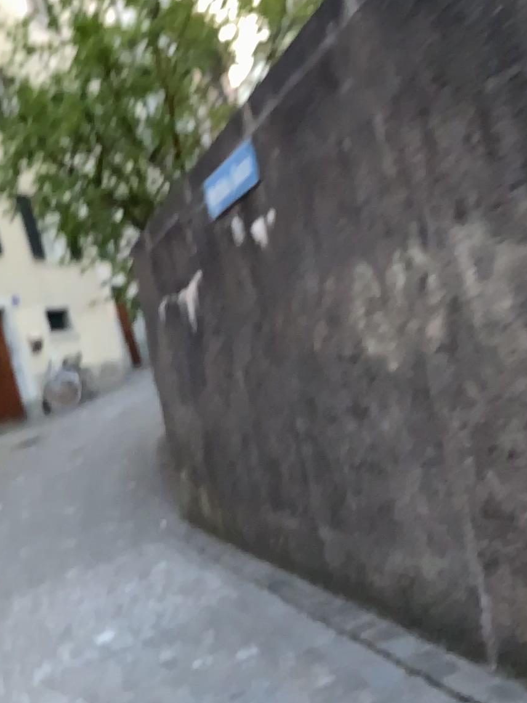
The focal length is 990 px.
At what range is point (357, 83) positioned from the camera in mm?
3565

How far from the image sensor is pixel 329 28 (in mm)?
3738

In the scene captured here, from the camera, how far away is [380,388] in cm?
387

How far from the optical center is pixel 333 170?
389cm

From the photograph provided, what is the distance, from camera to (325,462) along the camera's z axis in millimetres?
4523

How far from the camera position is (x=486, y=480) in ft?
10.7

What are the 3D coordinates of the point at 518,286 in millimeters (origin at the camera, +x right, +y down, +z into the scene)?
(742, -189, 2928)

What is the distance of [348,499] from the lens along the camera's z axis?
435 cm

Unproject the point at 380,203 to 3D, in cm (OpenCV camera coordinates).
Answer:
(42, -53, 358)

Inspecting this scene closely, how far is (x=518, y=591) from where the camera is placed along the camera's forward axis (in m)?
3.18

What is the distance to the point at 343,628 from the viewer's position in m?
4.23

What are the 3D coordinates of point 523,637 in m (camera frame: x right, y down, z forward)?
(0.82, 0.90, 3.21)
